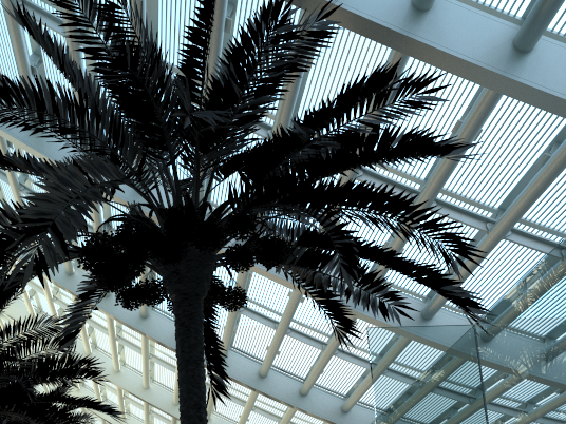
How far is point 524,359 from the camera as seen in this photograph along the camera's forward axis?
150 inches

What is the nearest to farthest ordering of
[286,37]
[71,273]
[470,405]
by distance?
1. [470,405]
2. [286,37]
3. [71,273]

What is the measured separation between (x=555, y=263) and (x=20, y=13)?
555 centimetres

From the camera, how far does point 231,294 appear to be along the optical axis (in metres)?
8.49

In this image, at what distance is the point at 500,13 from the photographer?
350 inches

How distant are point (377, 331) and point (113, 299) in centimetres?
1616

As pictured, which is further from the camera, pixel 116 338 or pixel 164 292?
pixel 116 338

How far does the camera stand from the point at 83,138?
23.9 feet

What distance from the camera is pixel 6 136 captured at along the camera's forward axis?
14.6 metres

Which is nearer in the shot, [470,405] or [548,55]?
[470,405]

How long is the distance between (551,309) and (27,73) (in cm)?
1094

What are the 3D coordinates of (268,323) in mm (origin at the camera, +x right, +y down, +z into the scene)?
(-258, 2052, 17000)

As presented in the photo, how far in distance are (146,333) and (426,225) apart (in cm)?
1256

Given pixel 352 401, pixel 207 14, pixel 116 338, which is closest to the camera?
pixel 207 14

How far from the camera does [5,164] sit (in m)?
7.83

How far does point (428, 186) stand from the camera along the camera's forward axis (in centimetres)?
1099

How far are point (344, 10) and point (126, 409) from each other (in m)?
24.6

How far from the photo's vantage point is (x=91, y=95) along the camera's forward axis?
23.4ft

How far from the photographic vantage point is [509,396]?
393cm

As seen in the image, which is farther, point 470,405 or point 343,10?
point 343,10

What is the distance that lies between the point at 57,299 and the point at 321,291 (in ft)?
48.9

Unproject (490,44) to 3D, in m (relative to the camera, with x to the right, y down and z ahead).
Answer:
(1.79, -1.42, 8.63)

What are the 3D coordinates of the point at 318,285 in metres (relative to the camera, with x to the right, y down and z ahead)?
(0.35, 0.73, 9.23)
